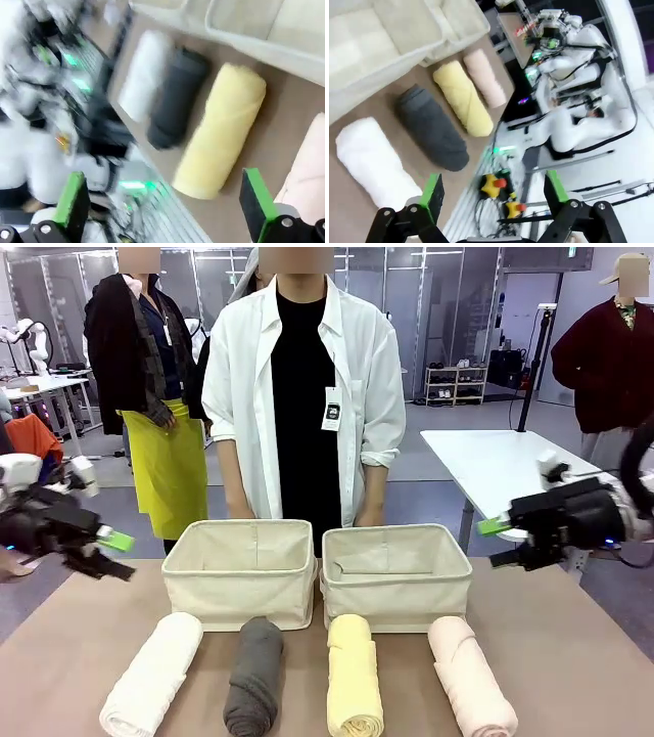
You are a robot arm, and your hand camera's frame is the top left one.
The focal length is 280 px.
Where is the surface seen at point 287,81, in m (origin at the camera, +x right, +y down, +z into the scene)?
(0.186, -0.058, 0.380)

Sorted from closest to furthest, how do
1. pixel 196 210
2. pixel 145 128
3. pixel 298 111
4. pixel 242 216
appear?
pixel 298 111, pixel 242 216, pixel 196 210, pixel 145 128

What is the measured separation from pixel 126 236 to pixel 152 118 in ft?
2.173

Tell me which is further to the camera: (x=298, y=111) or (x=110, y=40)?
(x=110, y=40)

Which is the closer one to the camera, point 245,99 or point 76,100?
point 245,99

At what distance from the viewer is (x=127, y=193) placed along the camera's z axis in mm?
924

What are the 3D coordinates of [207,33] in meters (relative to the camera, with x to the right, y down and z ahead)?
(0.080, -0.156, 0.471)

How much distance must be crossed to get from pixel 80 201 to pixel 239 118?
0.295 metres

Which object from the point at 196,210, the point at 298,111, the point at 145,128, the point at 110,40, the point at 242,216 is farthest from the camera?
the point at 110,40

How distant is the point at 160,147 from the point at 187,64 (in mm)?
175

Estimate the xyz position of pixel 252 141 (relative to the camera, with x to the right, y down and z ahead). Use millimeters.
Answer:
(142, 32, 422)

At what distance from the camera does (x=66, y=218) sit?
11.0cm

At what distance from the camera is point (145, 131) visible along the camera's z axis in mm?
741

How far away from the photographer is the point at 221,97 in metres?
0.394

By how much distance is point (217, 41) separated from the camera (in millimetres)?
534

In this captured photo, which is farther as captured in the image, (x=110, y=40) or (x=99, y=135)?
(x=99, y=135)

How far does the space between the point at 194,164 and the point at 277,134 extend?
13.4 cm

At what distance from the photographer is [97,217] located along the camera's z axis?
1.266 m

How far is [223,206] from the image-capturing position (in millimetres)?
448

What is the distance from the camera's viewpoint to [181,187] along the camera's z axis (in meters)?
0.443

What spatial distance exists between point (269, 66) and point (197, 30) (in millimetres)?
144

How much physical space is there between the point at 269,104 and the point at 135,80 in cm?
36.3

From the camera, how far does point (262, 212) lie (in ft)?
0.368
